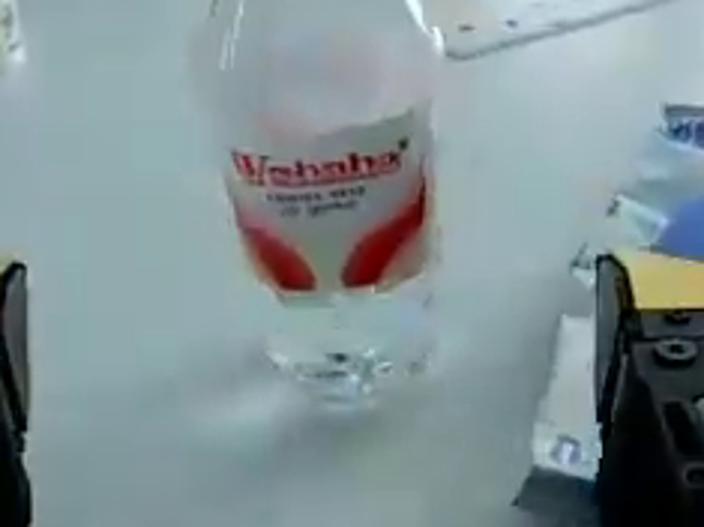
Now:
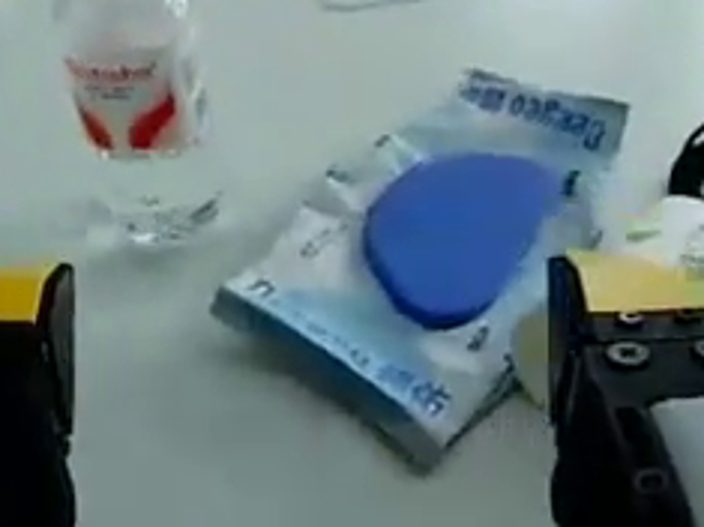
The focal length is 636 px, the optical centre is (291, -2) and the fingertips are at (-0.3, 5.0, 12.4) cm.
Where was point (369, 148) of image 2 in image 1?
[604, 219]
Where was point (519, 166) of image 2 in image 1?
out of view
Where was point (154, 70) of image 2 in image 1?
[403, 153]
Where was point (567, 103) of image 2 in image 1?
out of view
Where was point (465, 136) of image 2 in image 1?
[697, 183]
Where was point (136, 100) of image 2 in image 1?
[366, 209]
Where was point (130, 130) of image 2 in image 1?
[348, 258]
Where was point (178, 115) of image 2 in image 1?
[424, 224]
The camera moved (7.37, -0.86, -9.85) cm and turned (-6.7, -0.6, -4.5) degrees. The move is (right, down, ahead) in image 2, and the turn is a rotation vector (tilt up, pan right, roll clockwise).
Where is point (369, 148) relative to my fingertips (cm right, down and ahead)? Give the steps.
Same point in image 1: (604, 219)
Lens distortion: too large to triangulate
Estimated depth ≈ 31.7 cm
Right of the camera ≈ 4.0 cm
Down from the camera ≈ 7.6 cm
From the fingertips = (right, down, depth) - fingertips = (4.0, 7.6, 31.7) - (-0.3, 5.0, 12.4) = (4.3, 2.6, 19.3) cm
Would closing now pinch that exact spot? no
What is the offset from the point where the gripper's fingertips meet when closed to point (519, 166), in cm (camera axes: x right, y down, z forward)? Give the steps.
Same point in image 1: out of view, so can't triangulate
Estimated depth ≈ 29.6 cm
Right of the camera ≈ 11.4 cm
Down from the camera ≈ 8.4 cm
From the fingertips = (right, down, depth) - fingertips = (11.4, 8.4, 29.6) - (-0.3, 5.0, 12.4) = (11.7, 3.4, 17.2) cm
Would closing now pinch that exact spot? no
